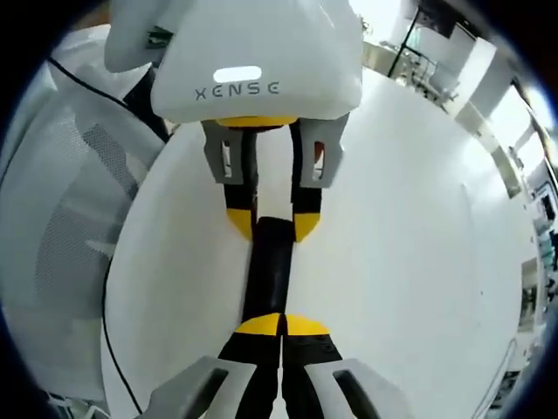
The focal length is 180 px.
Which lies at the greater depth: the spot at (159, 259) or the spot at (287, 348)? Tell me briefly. Probably the spot at (159, 259).
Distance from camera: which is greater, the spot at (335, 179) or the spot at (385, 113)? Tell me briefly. The spot at (385, 113) is further away.
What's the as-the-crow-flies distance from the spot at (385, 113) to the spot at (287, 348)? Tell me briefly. Roughly 432 mm in a straight line.
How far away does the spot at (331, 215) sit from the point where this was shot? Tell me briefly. 200 mm.
